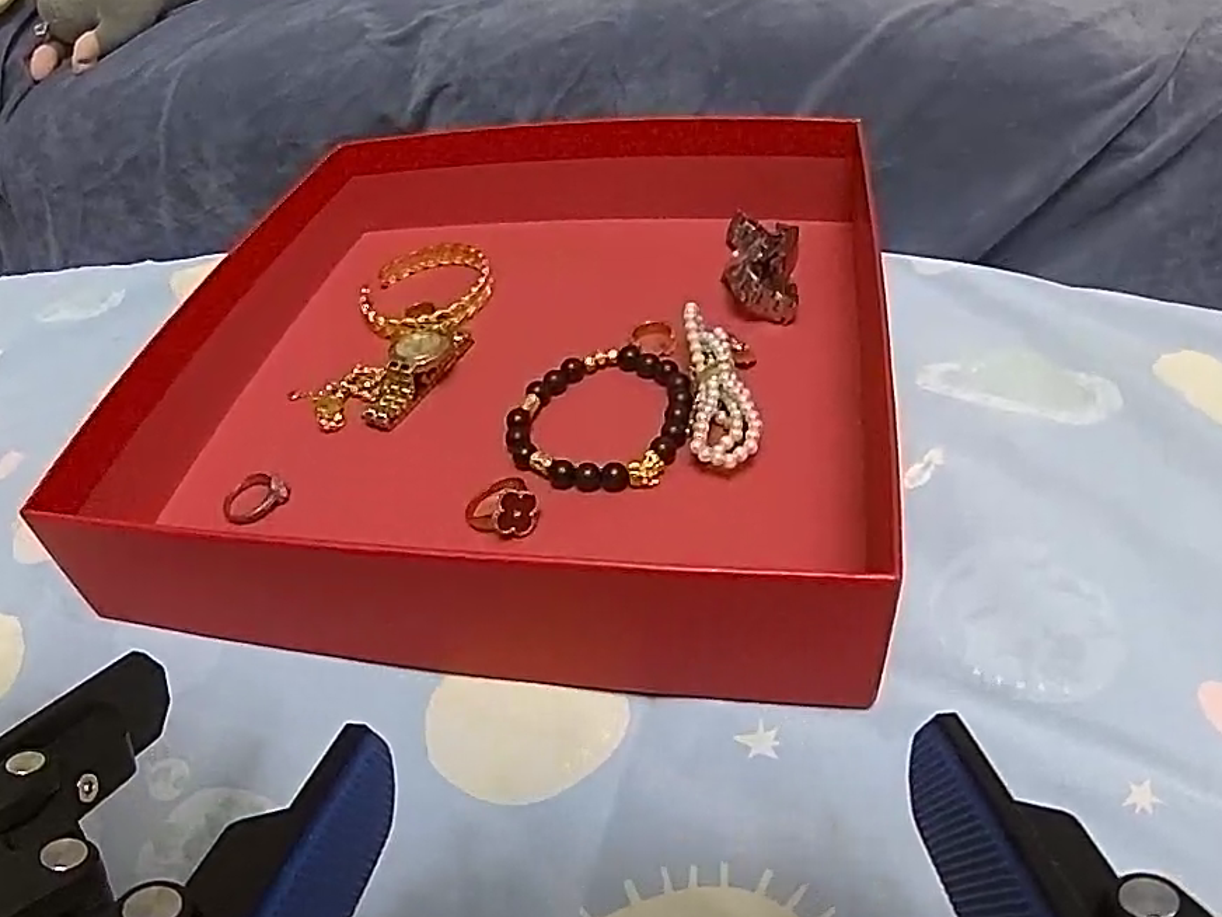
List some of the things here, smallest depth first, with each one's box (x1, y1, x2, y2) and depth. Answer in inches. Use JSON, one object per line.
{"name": "brown hair clip", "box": [467, 477, 540, 540], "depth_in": 9.9}
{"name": "black bead bracelet", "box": [506, 341, 695, 492], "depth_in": 10.3}
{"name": "white pearl bracelet", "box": [682, 303, 762, 473], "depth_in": 10.5}
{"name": "red box", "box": [22, 119, 901, 705], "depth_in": 10.8}
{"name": "brown hair clip", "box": [722, 212, 800, 325], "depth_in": 11.9}

